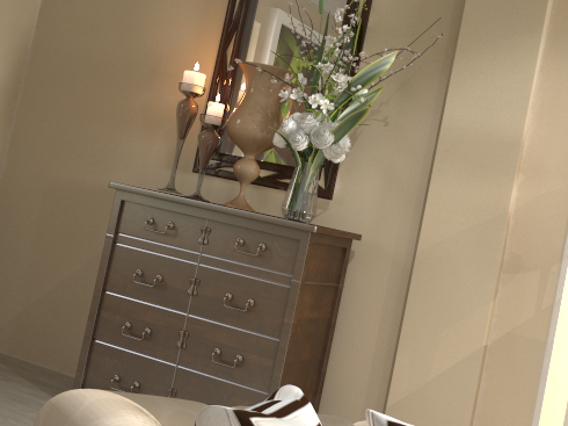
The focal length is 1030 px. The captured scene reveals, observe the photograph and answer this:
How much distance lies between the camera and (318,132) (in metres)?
3.37

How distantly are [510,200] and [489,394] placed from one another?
648 millimetres

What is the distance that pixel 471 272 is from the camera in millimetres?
3521

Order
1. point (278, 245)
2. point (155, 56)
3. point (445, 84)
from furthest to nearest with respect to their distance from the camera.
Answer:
1. point (155, 56)
2. point (445, 84)
3. point (278, 245)

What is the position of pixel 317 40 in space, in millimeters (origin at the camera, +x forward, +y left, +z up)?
(3665, -119, 621)

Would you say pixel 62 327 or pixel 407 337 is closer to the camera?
pixel 407 337

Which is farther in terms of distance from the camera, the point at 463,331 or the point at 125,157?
the point at 125,157

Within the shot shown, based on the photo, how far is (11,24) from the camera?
14.2 ft

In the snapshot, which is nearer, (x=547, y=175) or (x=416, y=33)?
(x=547, y=175)

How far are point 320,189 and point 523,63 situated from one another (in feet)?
2.80

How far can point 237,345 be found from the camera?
3432 mm

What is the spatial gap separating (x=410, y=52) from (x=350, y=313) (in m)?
0.97

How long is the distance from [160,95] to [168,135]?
17 cm

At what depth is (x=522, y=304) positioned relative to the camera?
3.50 m

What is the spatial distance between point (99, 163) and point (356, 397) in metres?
1.44

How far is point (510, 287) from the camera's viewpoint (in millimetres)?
3522

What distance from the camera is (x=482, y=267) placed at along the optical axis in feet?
11.5

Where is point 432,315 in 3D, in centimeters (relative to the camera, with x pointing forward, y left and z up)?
(356, -50, -34)

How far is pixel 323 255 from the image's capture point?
11.5 feet

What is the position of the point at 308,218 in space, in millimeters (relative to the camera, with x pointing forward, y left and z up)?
(3454, -82, -18)

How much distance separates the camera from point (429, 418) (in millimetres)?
3541

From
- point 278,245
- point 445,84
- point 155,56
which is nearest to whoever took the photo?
point 278,245

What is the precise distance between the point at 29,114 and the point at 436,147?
1834mm
